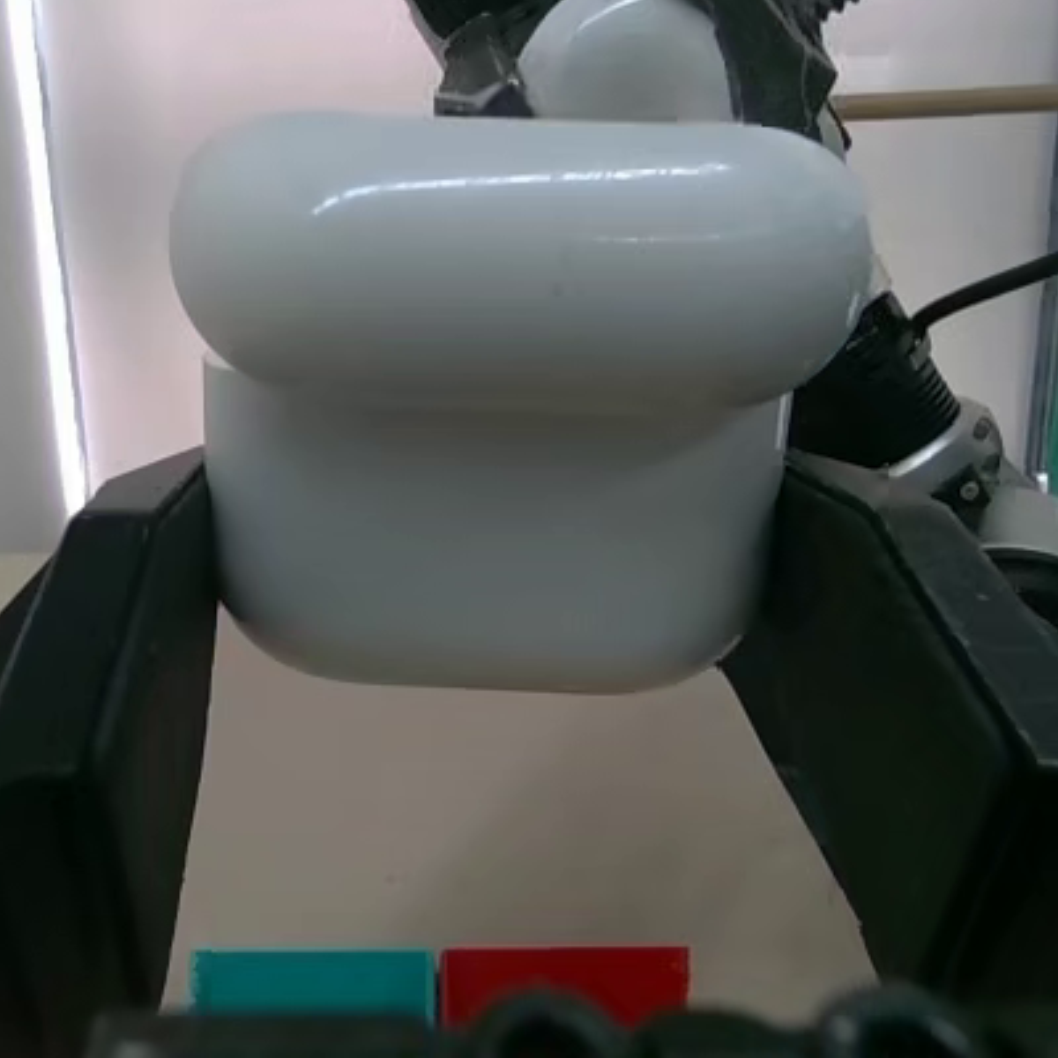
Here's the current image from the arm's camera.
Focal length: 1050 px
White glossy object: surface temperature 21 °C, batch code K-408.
From where this photo was taken, how far away is the white case at (498, 427)? (Unit: cm)
8.4cm
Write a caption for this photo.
A glossy white object with a rounded top sits between two black gripper jaws, with robotic equipment behind it.
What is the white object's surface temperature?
The white object's surface temperature is 21 °C.
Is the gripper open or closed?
It is partly open, with its jaws on either side of a white object.
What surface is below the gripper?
A plain beige tabletop
Would the white case at (498, 427) make it through a 11cm-wide passage?
yes
